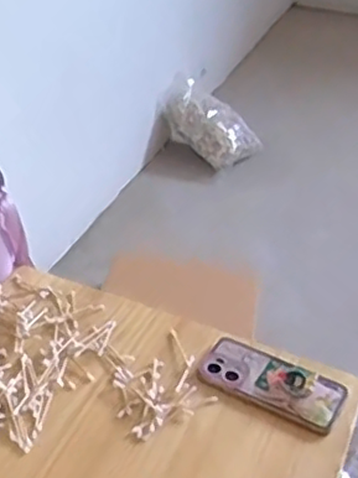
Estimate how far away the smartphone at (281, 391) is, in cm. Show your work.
Opposite edges: (206, 352), (339, 412)
Actual span across the line of sight ≈ 16.7 cm
Span in pixels = √((339 - 206)² + (412 - 352)²) = 146 px
Focal length ≈ 720 px
Depth = focal length · actual span / span in pixels = 720 · 16.7 / 146 = 82.4 cm
